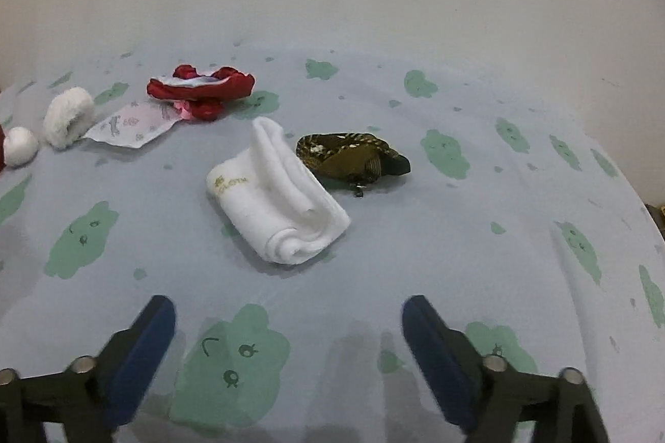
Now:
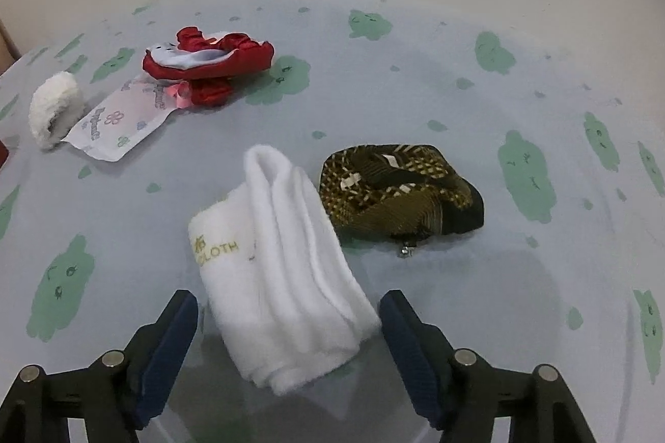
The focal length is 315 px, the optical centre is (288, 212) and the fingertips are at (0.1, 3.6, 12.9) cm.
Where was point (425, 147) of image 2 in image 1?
[365, 134]
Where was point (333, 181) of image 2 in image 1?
[304, 150]
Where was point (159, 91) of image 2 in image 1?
[163, 107]
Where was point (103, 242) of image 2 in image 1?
[125, 202]
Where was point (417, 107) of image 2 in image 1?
[359, 118]
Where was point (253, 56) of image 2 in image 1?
[240, 83]
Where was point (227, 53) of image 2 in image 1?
[223, 79]
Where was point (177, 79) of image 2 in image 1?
[180, 99]
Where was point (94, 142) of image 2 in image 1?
[115, 137]
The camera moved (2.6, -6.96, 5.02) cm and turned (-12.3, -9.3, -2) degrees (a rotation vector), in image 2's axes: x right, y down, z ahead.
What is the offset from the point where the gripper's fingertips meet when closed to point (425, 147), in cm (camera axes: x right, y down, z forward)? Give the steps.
In image 1: (365, 134)
Lens distortion: small
With the camera's turn undone = (365, 134) rotated by (12.3, 9.3, 2) degrees = (436, 54)
Shift in y = 54 - 147 = -93 px
Pixels from centre = 54 - 212 = -158 px
Depth = (focal length × move down - pixels from centre × move ahead) / shift = (315 × (-6.96) - (-158) × 5.02) / (-93) = (-2192.4 - (-793.16)) / (-93) = -1399.24 / (-93) = 15.0 cm
Right of the camera ≈ 7.1 cm
Down from the camera ≈ -3.4 cm
Offset = (right, down, depth) - fingertips = (7.1, -3.4, 15.0) - (0.1, 3.6, 12.9) = (7.0, -7.0, 2.1) cm
Between the fingers? no
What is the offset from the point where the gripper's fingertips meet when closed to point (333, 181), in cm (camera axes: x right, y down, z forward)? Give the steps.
In image 1: (304, 150)
Lens distortion: small
With the camera's turn undone = (304, 150) rotated by (12.3, 9.3, 2) degrees = (363, 75)
Shift in y = 75 - 181 = -106 px
Pixels from centre = 75 - 212 = -137 px
Depth = (focal length × move down - pixels from centre × move ahead) / shift = (315 × (-6.96) - (-137) × 5.02) / (-106) = (-2192.4 - (-687.74)) / (-106) = -1504.66 / (-106) = 14.2 cm
Right of the camera = (x - centre x) × depth / focal length = (333 - 288) × 14.2 / 315 = 2.0 cm
Down from the camera = (y - centre y) × depth / focal length = (181 - 212) × 14.2 / 315 = -1.4 cm
Offset = (right, down, depth) - fingertips = (2.0, -1.4, 14.2) - (0.1, 3.6, 12.9) = (1.9, -5.0, 1.3) cm
Between the fingers? no
